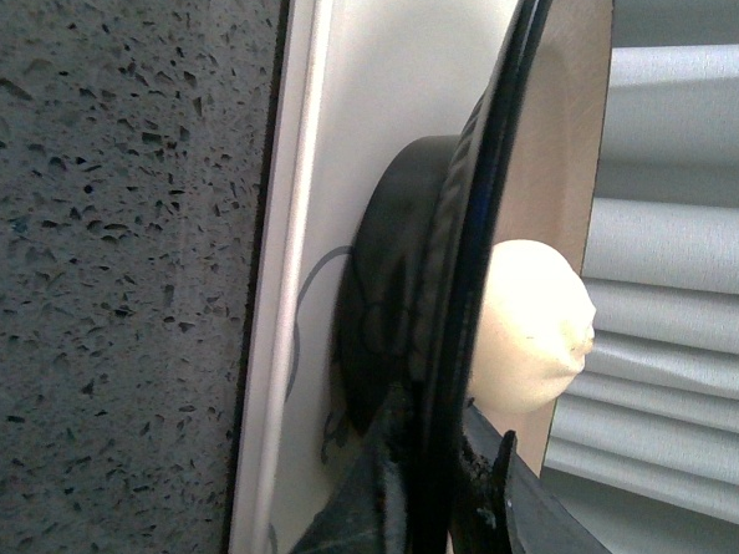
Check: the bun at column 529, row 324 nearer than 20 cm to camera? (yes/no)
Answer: yes
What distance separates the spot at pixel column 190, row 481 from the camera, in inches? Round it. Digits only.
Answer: 4
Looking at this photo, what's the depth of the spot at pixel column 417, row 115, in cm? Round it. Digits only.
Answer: 17
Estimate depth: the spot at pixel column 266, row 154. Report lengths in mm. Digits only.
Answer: 111
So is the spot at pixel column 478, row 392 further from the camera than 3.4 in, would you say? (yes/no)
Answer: yes
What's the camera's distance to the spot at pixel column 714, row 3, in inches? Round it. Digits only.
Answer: 14
